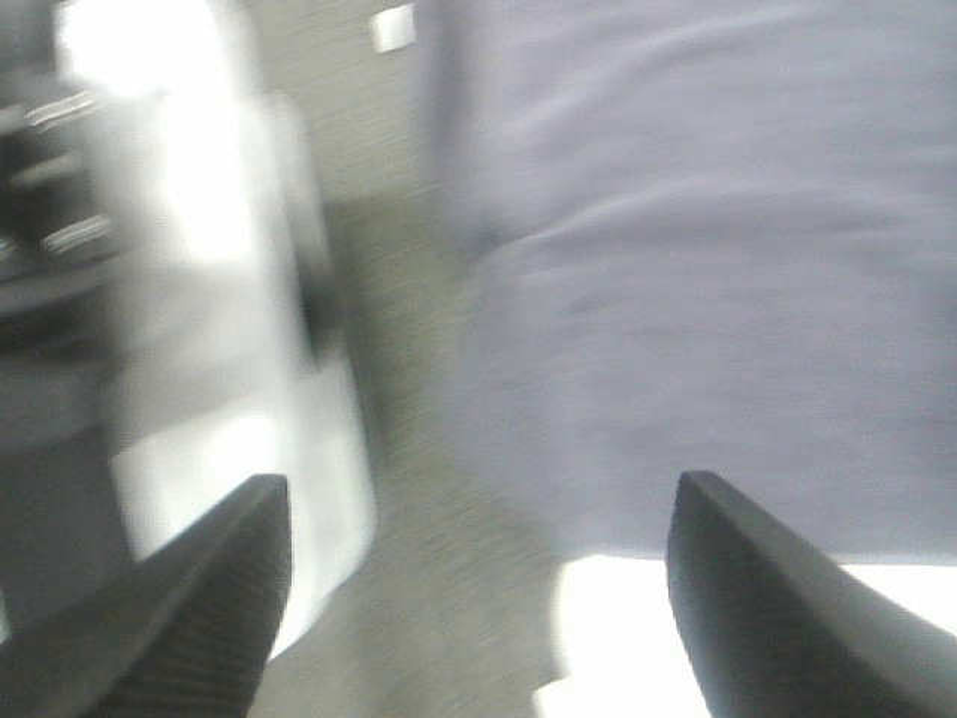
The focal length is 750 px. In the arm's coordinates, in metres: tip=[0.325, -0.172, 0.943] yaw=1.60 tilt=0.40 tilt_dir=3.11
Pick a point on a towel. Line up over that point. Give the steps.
Towel: at (703, 269)
Spot straight below the gripper: (454, 419)
Offset right in the picture ≈ 0.112 m
Offset up in the picture ≈ 0.069 m
Picture right, in the arm's axes = (cos(yaw), sin(yaw)) = (cos(1.60), sin(1.60)) = (-0.029, 1.000)
Picture up, in the arm's axes = (-sin(yaw), cos(yaw)) = (-1.000, -0.029)
Move = offset right · picture right + offset up · picture up = 0.112 · (-0.029, 1.000) + 0.069 · (-1.000, -0.029) = (-0.072, 0.110) m
New position = tip + move = (0.325, -0.172) + (-0.072, 0.110) = (0.253, -0.062) m
Distance to move = √((-0.072)² + 0.110²) = 0.131 m
Lined up before moving (within 0.02 m)? 0.131 ≥ 0.02, so no
